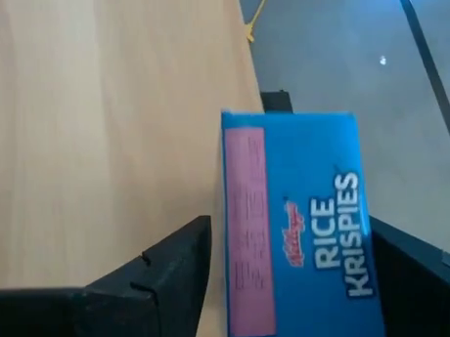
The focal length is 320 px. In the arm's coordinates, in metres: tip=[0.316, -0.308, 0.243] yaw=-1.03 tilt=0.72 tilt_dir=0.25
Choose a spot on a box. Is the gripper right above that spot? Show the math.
Box: pixel (294, 221)
Where the gripper would land: (286, 226)
Error right in the image: about -0.006 m, after correcting for the viewing angle (in raw pixels, the point is right of the landing spot)
Error up in the image: about -0.002 m
Image right, in the arm's axes = (cos(yaw), sin(yaw)) = (cos(-1.03), sin(-1.03)) = (0.515, -0.857)
Image up, in the arm's axes = (-sin(yaw), cos(yaw)) = (0.857, 0.515)
Move = error right * image right + error up * image up = -0.006 * (0.515, -0.857) + (-0.002) * (0.857, 0.515) = (-0.005, 0.004) m
Target = tip + move = (0.316, -0.308) + (-0.005, 0.004) = (0.311, -0.304) m
Length of the move = sqrt((-0.005)^2 + 0.004^2) = 0.006 m
Lined up (within 0.02 m)? 0.006 < 0.02, so yes
